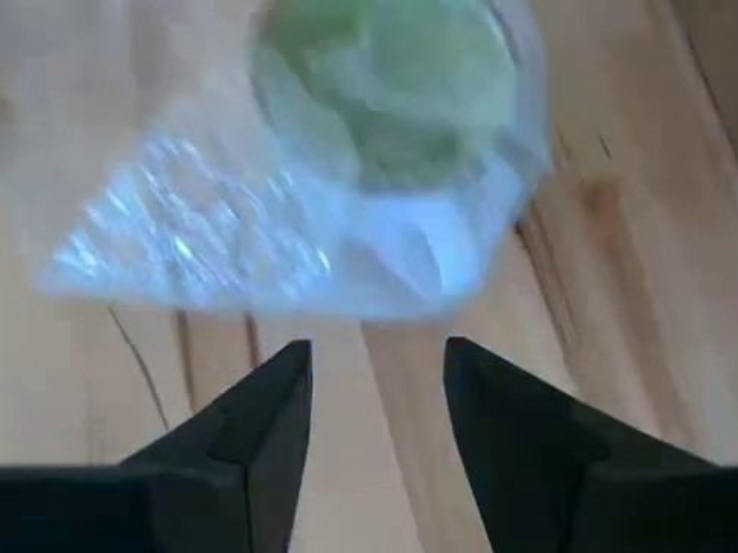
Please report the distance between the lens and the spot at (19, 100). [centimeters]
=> About 24.2 cm.
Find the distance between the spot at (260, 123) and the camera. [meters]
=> Around 0.257 m.
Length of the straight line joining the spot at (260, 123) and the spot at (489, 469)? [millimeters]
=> Around 220 mm.
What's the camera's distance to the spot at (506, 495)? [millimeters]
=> Around 79 mm.
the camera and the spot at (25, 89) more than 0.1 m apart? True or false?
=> True.
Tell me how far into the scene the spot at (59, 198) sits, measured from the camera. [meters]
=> It's roughly 0.235 m from the lens.
